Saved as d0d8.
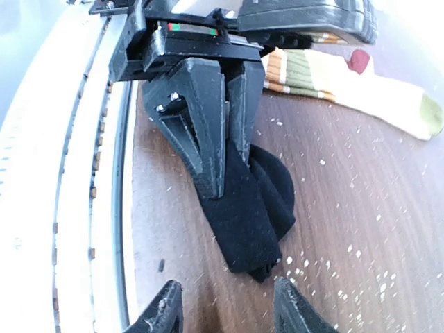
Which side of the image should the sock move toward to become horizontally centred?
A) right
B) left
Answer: B)
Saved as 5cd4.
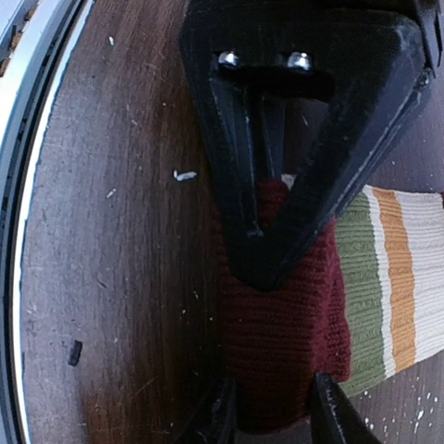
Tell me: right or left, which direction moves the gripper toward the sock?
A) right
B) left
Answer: A)
